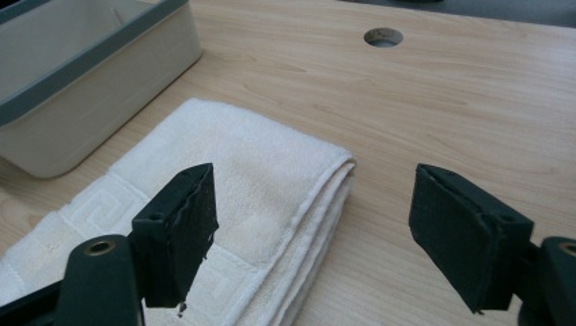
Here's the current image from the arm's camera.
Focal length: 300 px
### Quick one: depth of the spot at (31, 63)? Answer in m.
About 0.377 m from the camera.

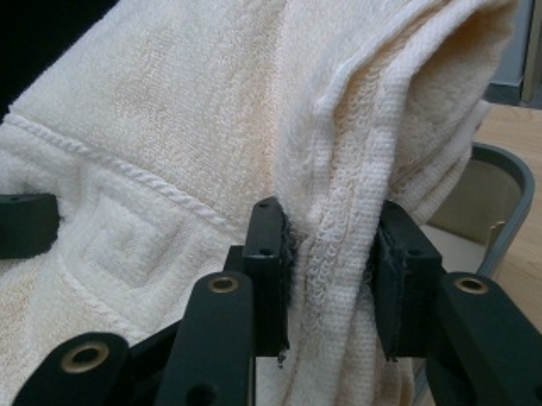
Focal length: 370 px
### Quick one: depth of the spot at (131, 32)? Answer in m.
About 0.119 m from the camera.

